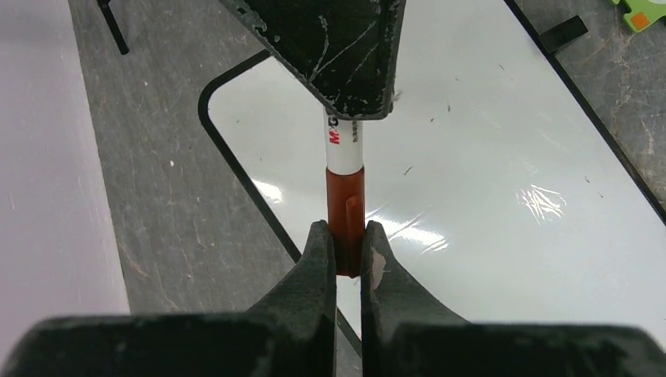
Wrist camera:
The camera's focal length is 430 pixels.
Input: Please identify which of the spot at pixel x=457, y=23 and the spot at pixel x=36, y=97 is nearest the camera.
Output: the spot at pixel x=457, y=23
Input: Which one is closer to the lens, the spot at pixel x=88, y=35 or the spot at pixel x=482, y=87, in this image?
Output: the spot at pixel x=482, y=87
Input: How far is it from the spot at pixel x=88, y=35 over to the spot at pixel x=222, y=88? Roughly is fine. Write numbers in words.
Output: forty centimetres
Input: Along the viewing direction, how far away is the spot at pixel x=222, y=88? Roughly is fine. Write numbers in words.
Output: twenty-five centimetres
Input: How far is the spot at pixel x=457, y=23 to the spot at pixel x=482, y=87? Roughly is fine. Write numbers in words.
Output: four centimetres
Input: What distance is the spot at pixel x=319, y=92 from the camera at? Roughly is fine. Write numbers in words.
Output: ten centimetres
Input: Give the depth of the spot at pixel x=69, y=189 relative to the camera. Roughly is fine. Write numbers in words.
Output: sixty-two centimetres
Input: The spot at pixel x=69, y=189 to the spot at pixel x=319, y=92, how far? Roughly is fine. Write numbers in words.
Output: sixty-four centimetres
